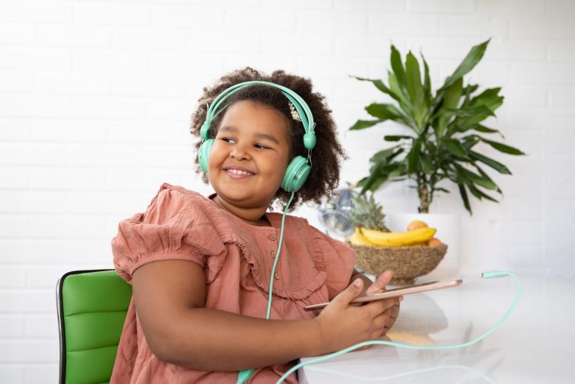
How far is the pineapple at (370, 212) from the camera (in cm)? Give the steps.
Edge pixels: (370, 192), (370, 229)
Real span ~ 15.2 cm
Span in the image = 229 - 192 = 37 px
Focal length ~ 510 px
Distance = focal length * real span / span in the image = 510 * 15.2 / 37 = 209.5 cm
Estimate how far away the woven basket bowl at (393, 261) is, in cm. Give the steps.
Edge pixels: (351, 247), (447, 246)
Real span ~ 34.9 cm
Span in the image = sqrt((447 - 351)**2 + (247 - 246)**2) = 96 px
Distance = focal length * real span / span in the image = 510 * 34.9 / 96 = 185.4 cm
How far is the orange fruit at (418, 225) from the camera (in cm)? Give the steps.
Edge pixels: (406, 230), (427, 225)
Real span ~ 8.5 cm
Span in the image = sqrt((427 - 406)**2 + (230 - 225)**2) = 22 px
Distance = focal length * real span / span in the image = 510 * 8.5 / 22 = 197.0 cm
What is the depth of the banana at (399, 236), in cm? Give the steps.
Edge pixels: (352, 237), (433, 236)
Real span ~ 30.0 cm
Span in the image = sqrt((433 - 352)**2 + (237 - 236)**2) = 81 px
Distance = focal length * real span / span in the image = 510 * 30.0 / 81 = 188.9 cm
